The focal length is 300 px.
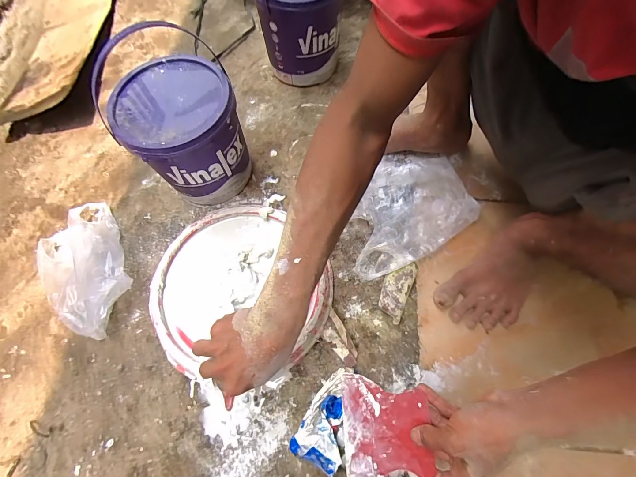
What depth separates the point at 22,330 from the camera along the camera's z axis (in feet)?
1.706

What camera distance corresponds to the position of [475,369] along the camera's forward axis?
475 mm

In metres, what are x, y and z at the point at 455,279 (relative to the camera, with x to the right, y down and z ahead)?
(0.227, 0.068, 0.499)

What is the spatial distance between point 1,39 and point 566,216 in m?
1.335

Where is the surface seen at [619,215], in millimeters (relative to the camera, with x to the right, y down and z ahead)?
(252, -19, 253)

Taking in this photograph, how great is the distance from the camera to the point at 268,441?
0.446 metres

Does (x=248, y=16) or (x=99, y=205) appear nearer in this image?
(x=99, y=205)

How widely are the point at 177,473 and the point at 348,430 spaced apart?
262mm

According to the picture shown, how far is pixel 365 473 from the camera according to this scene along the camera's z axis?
1.239 ft

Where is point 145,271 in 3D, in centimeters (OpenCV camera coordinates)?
(-31.7, 6.1, 55.0)

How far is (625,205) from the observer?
24.4 centimetres

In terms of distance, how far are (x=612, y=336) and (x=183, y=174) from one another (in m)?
0.733

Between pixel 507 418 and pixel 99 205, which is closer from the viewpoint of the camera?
pixel 507 418

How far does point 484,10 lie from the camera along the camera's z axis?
0.750 ft

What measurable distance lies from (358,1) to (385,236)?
2.227 feet

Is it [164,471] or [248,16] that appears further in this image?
[248,16]

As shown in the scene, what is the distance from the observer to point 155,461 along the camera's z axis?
44.2cm

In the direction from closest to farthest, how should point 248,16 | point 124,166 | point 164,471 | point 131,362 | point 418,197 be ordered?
point 164,471, point 131,362, point 418,197, point 124,166, point 248,16

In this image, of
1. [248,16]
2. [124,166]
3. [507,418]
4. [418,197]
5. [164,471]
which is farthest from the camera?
[248,16]

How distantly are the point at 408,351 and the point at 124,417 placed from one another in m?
0.457

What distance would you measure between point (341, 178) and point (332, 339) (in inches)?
10.93

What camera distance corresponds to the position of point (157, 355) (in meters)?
0.495

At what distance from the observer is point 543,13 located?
240 millimetres
